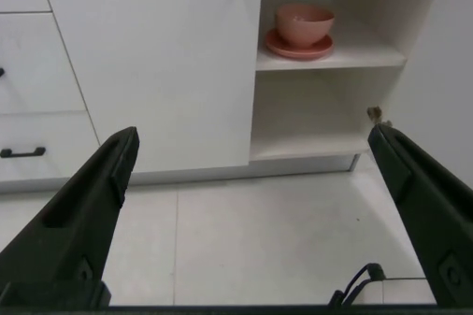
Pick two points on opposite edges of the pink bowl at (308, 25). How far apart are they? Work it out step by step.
Real size ≈ 12.7 cm
Endpoints: (276, 25), (331, 25)
Size in pixels = 331 - 276 = 55 px
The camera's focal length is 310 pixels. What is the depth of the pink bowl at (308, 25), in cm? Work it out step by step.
Depth = focal length · real size / size in pixels = 310 · 12.7 / 55 = 71.6 cm
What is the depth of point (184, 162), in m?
0.834
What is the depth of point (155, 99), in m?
0.698
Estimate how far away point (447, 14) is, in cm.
61.5
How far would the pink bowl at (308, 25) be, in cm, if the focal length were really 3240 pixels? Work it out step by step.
Depth = focal length · real size / size in pixels = 3240 · 12.7 / 55 = 748.1 cm
